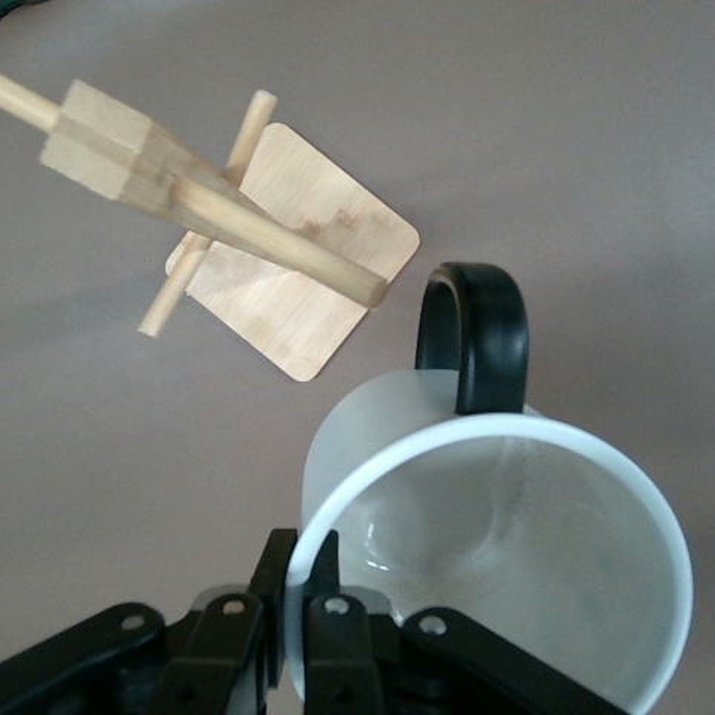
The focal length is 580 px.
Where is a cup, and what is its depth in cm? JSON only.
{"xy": [475, 505], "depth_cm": 20.5}
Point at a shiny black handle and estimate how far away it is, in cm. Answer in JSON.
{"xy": [472, 323], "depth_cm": 13.0}
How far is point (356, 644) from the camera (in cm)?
10.5
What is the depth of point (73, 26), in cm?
48.6
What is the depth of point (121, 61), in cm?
48.6
